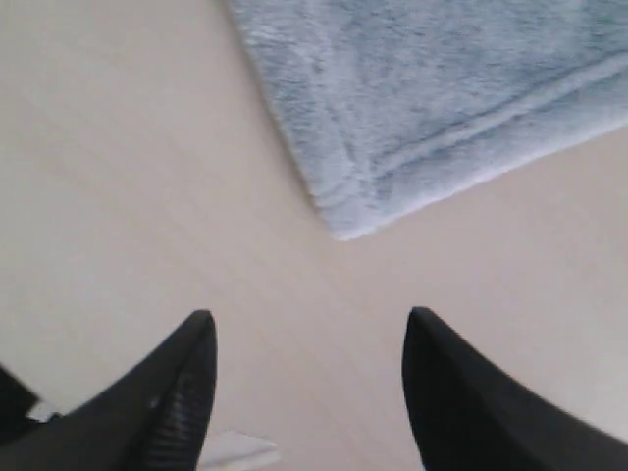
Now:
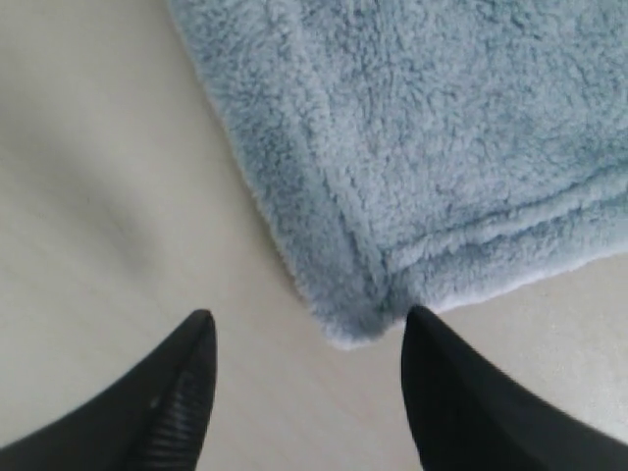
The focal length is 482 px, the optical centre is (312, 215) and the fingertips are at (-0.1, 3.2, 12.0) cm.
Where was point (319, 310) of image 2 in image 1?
[324, 209]
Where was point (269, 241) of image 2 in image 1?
[286, 153]
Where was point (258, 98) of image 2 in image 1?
[281, 45]
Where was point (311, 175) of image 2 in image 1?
[319, 100]
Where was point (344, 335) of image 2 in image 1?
[344, 228]
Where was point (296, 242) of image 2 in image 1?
[308, 151]
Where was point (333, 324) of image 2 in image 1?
[335, 219]
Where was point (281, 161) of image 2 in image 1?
[297, 90]
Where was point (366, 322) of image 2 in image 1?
[360, 217]
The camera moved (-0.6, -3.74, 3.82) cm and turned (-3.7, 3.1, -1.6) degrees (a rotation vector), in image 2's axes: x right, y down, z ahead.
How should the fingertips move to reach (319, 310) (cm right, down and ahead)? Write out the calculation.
Match in image 1: (324, 209)
Lens distortion: small
Without the rotation = (324, 209) rotated by (3.7, -3.1, 1.6) degrees = (299, 178)
Disparity in y = 178 - 310 = -132 px
Pixels from centre = 178 - 215 = -37 px
Depth = (focal length * move down - pixels from centre * move ahead) / disparity = (482 * (-3.74) - (-37) * 3.82) / (-132) = (-1802.68 - (-141.34)) / (-132) = -1661.34 / (-132) = 12.6 cm
Right of the camera = (x - centre x) * depth / focal length = (319 - 312) * 12.6 / 482 = 0.2 cm
Down from the camera = (y - centre y) * depth / focal length = (310 - 215) * 12.6 / 482 = 2.5 cm
Offset = (right, down, depth) - fingertips = (0.2, 2.5, 12.6) - (-0.1, 3.2, 12.0) = (0.3, -0.7, 0.6) cm
Between the fingers? maybe
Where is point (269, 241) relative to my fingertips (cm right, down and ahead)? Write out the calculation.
Match in image 1: (286, 153)
Lens distortion: small
Without the rotation = (286, 153) rotated by (3.7, -3.1, 1.6) degrees = (262, 120)
Disparity in y = 120 - 241 = -121 px
Pixels from centre = 120 - 215 = -95 px
Depth = (focal length * move down - pixels from centre * move ahead) / disparity = (482 * (-3.74) - (-95) * 3.82) / (-121) = (-1802.68 - (-362.9)) / (-121) = -1439.78 / (-121) = 11.9 cm
Right of the camera = (x - centre x) * depth / focal length = (269 - 312) * 11.9 / 482 = -1.1 cm
Down from the camera = (y - centre y) * depth / focal length = (241 - 215) * 11.9 / 482 = 0.6 cm
Offset = (right, down, depth) - fingertips = (-1.1, 0.6, 11.9) - (-0.1, 3.2, 12.0) = (-1.0, -2.6, -0.1) cm
Between the fingers? no
